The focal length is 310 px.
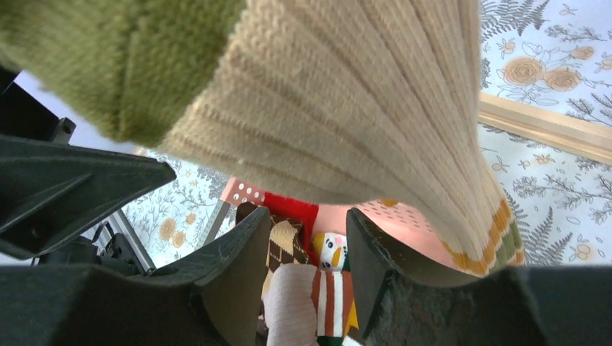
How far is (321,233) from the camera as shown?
0.39 meters

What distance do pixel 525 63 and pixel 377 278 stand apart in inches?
16.02

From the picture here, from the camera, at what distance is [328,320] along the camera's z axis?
33.1cm

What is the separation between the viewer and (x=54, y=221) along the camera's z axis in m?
0.16

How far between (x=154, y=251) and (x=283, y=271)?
0.33m

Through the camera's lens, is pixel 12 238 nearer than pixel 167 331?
No

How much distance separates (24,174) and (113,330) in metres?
0.14

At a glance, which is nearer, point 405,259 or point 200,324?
point 200,324

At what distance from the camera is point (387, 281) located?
0.235 ft

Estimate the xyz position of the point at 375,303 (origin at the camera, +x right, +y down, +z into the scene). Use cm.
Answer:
(1.8, 3.5, 8.5)

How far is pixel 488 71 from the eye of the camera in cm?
38.6

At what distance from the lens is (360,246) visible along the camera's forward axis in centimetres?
10.9

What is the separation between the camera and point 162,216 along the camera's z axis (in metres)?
0.56

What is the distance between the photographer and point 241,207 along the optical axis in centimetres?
40.5

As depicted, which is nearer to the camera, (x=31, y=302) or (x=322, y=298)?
(x=31, y=302)

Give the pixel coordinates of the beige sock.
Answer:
(347, 107)

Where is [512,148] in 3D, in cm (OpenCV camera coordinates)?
(22.4, -3.1, 33.9)

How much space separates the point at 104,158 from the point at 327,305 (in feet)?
0.88
